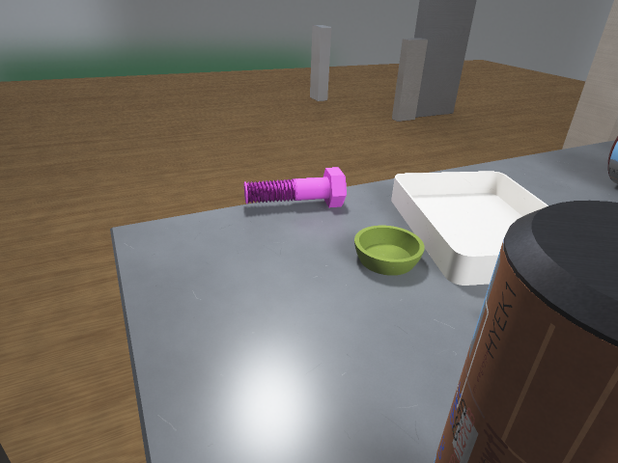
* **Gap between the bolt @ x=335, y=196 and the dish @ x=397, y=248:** 5.4 centimeters
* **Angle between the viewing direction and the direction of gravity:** 60 deg
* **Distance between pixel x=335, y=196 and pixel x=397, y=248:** 7.7 centimeters
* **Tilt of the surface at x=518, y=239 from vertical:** 45 deg
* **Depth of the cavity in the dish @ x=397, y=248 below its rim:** 1.2 centimeters
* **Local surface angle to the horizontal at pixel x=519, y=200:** 90 deg
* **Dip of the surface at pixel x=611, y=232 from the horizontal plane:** 0 deg
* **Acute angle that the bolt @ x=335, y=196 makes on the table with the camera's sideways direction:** 13 deg
